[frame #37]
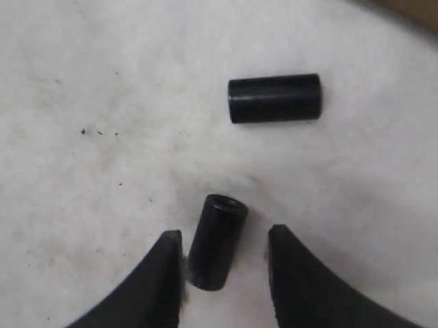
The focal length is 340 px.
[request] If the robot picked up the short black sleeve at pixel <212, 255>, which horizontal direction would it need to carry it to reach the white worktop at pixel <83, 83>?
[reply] left
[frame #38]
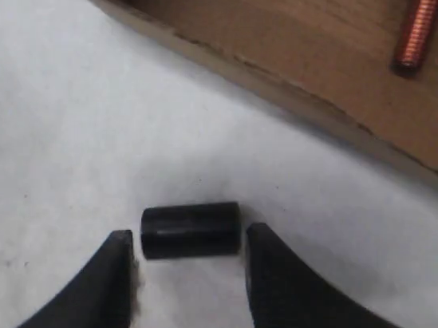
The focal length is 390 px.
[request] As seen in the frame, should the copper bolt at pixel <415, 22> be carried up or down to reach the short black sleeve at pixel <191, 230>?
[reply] down
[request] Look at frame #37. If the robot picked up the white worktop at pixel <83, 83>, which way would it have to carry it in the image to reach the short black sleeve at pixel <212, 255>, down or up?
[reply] down
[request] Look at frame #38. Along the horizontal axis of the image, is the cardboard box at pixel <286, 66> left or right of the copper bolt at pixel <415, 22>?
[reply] left
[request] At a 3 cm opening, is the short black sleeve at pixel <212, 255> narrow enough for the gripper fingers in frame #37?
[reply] yep
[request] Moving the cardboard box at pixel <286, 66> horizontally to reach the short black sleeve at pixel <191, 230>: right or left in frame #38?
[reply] left
